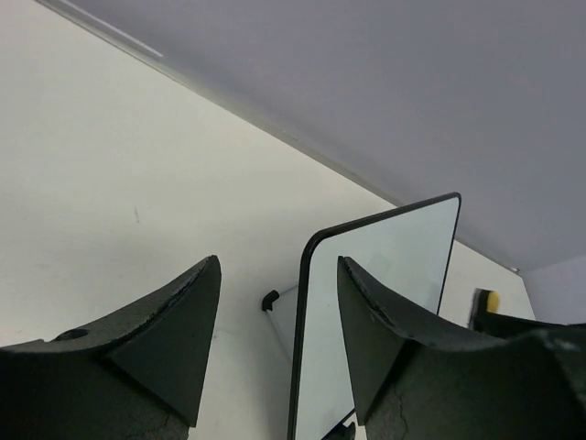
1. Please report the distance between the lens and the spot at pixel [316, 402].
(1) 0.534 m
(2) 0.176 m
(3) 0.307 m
(3)
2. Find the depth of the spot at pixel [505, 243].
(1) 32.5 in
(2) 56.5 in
(1)
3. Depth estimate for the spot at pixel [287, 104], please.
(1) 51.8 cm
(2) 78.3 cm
(1)
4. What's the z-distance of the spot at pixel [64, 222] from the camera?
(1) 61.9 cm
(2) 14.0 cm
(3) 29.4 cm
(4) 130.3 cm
(3)
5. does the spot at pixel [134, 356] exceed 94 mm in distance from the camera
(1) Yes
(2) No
(2)
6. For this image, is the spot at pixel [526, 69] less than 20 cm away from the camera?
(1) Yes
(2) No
(2)
